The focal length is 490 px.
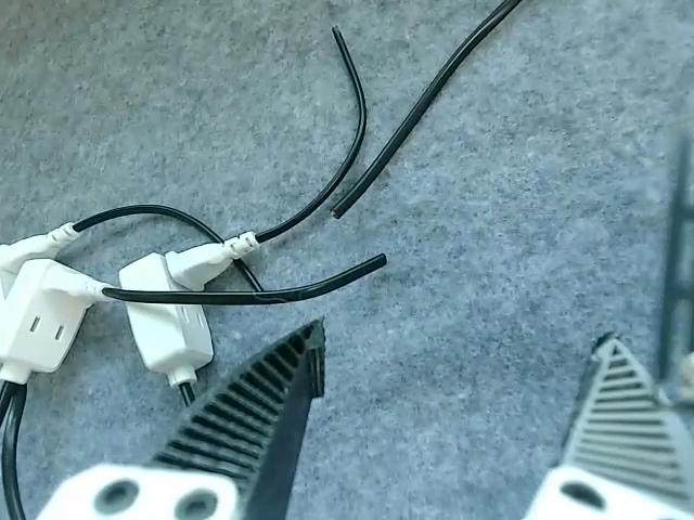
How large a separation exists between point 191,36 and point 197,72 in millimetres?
26

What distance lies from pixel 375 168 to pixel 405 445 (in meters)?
0.111

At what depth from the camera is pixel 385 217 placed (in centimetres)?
20.5

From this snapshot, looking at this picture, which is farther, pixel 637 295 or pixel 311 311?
pixel 311 311

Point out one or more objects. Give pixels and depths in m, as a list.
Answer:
- white plug (211,257): 0.210 m

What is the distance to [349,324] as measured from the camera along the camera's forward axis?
198 millimetres

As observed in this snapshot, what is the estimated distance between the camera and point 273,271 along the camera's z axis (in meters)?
0.217

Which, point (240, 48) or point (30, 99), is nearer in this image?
point (240, 48)

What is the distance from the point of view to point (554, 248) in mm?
179

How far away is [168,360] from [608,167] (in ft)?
0.599

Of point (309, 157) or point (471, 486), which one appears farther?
point (309, 157)

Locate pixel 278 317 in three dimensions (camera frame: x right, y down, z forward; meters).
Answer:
(-0.029, 0.024, 0.210)

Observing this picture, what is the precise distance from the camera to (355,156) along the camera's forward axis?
0.708 feet

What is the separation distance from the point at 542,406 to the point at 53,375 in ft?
0.741

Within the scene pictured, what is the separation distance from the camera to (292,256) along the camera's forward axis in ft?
0.709

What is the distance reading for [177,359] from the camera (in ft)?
0.643

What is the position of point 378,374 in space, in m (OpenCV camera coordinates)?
(0.013, 0.044, 0.189)

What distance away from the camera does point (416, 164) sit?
0.207 m
